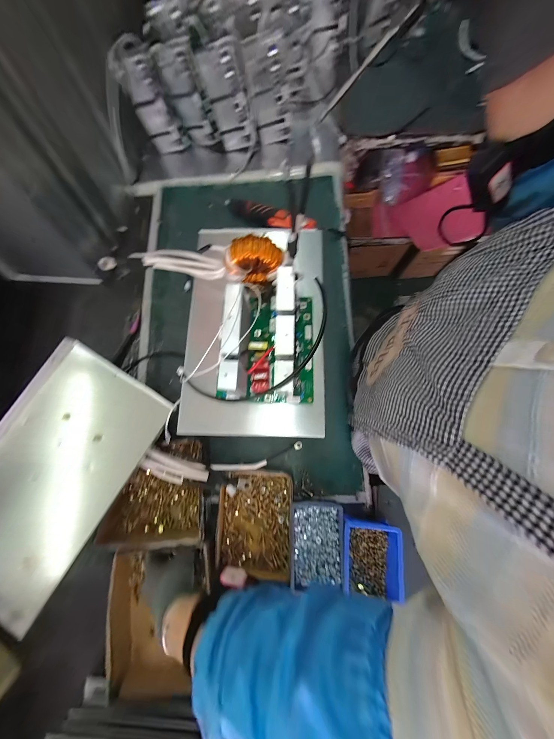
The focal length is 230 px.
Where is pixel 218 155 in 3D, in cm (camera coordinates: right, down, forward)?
(-17.0, -61.8, 67.7)

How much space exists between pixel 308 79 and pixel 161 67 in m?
0.425

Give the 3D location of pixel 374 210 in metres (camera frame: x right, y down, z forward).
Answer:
(0.474, -0.778, 1.142)

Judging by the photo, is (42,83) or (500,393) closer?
(500,393)

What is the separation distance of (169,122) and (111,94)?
12.2 centimetres

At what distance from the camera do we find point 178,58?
0.504 meters

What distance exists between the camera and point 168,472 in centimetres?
41.9

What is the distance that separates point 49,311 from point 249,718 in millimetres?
899

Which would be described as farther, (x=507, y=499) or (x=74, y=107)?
(x=74, y=107)

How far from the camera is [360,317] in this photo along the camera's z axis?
136.6 centimetres

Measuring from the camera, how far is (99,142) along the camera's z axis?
0.528 meters

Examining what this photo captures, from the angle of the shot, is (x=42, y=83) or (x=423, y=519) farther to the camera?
(x=42, y=83)

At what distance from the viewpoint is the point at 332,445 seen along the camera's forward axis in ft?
1.651

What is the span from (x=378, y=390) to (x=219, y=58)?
755 millimetres

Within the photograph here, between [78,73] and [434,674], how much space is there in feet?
3.191

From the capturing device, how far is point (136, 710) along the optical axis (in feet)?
1.241

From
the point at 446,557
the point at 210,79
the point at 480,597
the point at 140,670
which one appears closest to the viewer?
the point at 480,597

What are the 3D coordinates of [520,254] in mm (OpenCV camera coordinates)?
(199, -94, 192)

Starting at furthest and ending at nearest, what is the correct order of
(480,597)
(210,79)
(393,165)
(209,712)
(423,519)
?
(393,165)
(210,79)
(209,712)
(423,519)
(480,597)

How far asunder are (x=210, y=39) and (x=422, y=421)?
34.74 inches

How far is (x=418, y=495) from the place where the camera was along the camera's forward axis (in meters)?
0.196

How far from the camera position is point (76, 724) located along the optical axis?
35.7 centimetres

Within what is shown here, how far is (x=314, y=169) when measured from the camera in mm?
635
